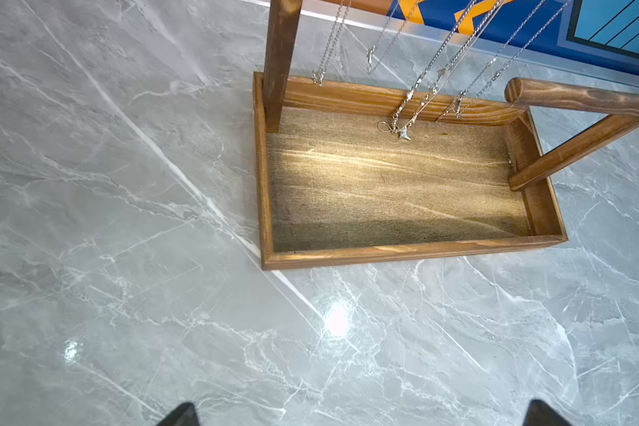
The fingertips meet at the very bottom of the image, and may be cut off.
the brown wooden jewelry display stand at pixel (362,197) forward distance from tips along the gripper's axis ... 23 centimeters
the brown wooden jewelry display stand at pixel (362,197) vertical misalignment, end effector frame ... down 3 centimeters
